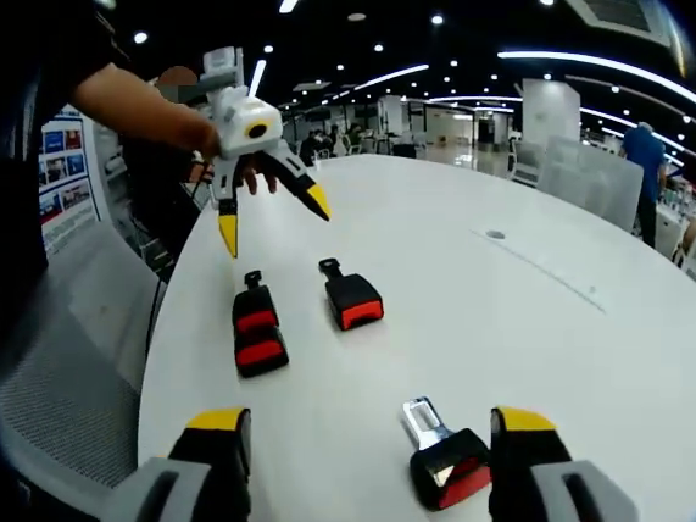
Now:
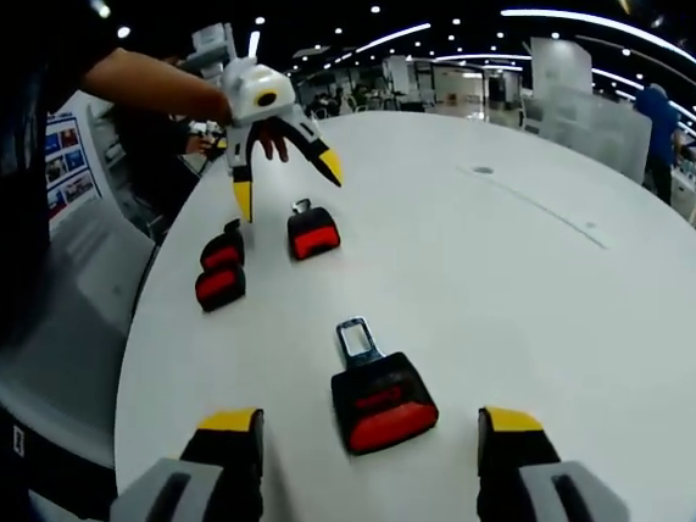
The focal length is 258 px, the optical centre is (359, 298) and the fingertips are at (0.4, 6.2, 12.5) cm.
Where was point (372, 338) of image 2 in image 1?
[438, 415]
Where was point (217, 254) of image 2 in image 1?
[252, 316]
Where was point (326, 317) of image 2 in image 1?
[382, 393]
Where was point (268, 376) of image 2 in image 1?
[334, 453]
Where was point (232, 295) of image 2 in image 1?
[275, 364]
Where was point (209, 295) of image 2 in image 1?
[251, 363]
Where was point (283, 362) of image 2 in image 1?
[347, 438]
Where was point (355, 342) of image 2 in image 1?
[422, 418]
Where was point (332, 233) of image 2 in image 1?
[378, 307]
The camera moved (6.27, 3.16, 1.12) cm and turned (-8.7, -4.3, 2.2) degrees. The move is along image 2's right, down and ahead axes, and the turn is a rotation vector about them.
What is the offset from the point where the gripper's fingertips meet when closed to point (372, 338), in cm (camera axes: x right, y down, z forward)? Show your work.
Same point in image 1: (438, 415)
Lens distortion: too large to triangulate
Depth ≈ 16.7 cm
Right of the camera = (x - centre x) × depth / focal length = (372 - 359) × 16.7 / 258 = 0.8 cm
Down from the camera = (y - centre y) × depth / focal length = (338 - 298) × 16.7 / 258 = 2.6 cm
Offset = (right, down, depth) - fingertips = (0.8, 2.6, 16.7) - (0.4, 6.2, 12.5) = (0.4, -3.6, 4.2) cm
Between the fingers? no
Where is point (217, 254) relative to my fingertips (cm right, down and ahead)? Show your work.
Same point in image 1: (252, 316)
Lens distortion: too large to triangulate
Depth ≈ 24.8 cm
Right of the camera ≈ -15.5 cm
Down from the camera ≈ -4.8 cm
Offset = (right, down, depth) - fingertips = (-15.5, -4.8, 24.8) - (0.4, 6.2, 12.5) = (-15.9, -11.0, 12.3) cm
Between the fingers? no
